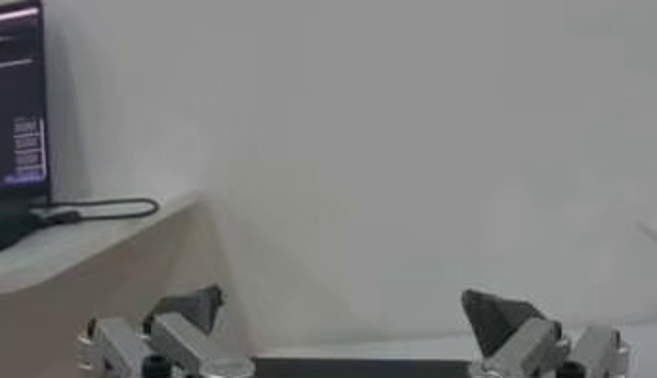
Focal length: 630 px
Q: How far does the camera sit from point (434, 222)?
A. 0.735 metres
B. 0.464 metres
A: A
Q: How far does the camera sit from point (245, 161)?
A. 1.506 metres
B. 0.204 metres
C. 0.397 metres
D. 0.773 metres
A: D
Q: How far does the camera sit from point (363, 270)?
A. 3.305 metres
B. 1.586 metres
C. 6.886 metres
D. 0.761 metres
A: D
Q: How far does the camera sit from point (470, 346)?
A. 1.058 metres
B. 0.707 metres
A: B
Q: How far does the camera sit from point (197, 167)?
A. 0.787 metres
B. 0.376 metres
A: A
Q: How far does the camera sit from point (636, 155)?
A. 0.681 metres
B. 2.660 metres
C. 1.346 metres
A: A
